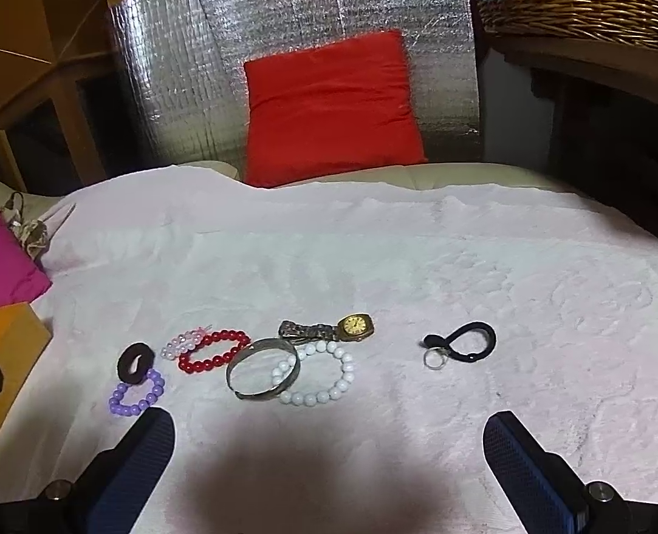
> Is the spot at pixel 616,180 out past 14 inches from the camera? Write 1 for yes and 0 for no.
1
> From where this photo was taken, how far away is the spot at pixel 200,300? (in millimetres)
408
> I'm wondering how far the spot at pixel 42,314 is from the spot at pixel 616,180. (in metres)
1.17
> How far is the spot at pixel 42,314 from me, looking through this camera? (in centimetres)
46
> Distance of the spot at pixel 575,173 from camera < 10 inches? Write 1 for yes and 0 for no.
0
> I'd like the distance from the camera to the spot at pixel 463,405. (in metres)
0.24
